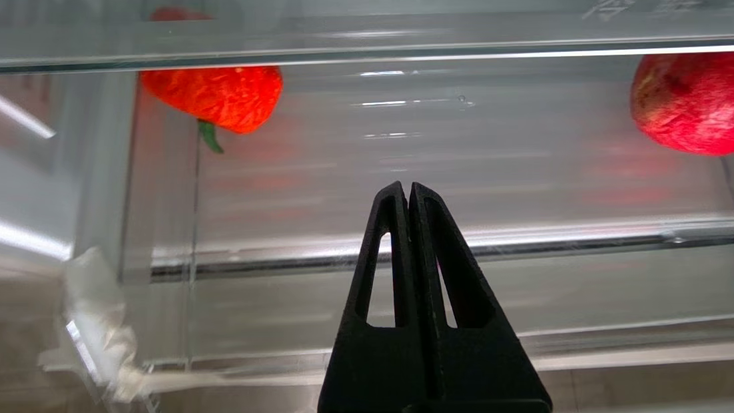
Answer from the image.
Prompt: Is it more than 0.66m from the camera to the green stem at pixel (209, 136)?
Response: no

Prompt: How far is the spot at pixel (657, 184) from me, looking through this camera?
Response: 0.286m

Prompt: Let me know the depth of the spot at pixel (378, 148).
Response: 0.287m

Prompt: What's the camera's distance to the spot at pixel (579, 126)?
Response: 0.289m

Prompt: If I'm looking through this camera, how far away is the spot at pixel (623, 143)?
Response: 0.289m

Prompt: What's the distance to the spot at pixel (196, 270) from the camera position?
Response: 0.268m

